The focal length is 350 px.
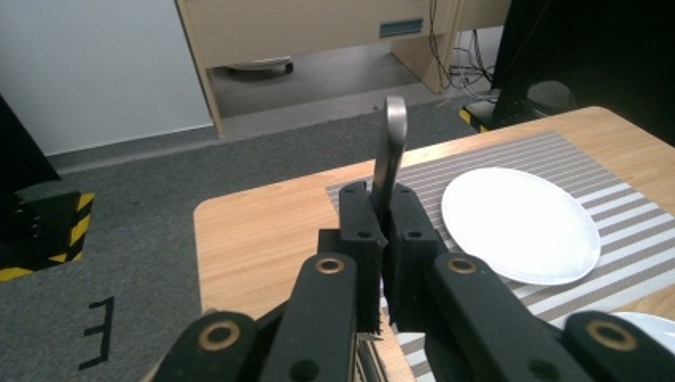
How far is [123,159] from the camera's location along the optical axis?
145.6cm

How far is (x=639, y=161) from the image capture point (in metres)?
0.572

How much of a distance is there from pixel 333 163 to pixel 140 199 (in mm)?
757

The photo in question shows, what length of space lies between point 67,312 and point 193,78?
906mm

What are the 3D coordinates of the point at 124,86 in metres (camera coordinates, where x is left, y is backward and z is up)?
(0.809, -1.297, 0.394)

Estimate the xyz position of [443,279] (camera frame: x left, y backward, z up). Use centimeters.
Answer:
(-2.0, -6.7, -1.7)

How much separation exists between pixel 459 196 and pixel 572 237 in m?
0.152

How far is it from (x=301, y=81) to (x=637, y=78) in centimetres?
145.0

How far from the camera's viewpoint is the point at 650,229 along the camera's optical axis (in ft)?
1.546

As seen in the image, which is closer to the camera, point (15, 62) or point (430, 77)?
point (15, 62)

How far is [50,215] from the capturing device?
1215 mm

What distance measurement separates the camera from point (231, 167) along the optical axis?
1425mm

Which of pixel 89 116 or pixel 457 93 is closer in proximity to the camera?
pixel 89 116

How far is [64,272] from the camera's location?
3.554ft

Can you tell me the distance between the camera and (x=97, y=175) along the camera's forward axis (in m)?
1.388

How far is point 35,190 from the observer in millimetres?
1337

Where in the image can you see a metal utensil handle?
[390,152]

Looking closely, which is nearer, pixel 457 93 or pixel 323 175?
pixel 323 175
